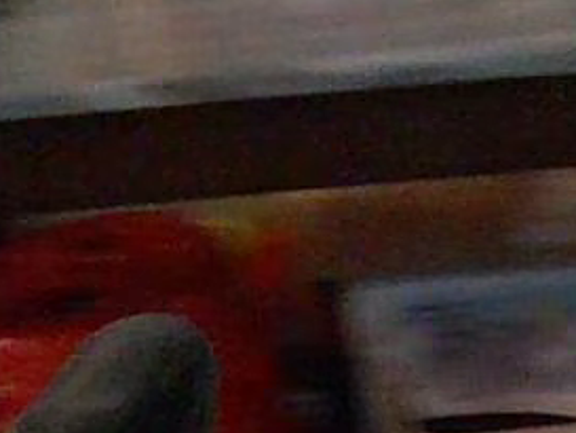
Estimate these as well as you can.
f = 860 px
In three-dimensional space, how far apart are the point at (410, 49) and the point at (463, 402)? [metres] 0.478 metres
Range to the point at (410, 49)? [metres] 0.566 metres
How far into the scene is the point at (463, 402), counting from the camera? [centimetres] 91.3 centimetres
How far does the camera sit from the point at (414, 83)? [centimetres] 56.0 centimetres
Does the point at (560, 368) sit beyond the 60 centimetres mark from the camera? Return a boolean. true
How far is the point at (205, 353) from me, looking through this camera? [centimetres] 10.0 centimetres
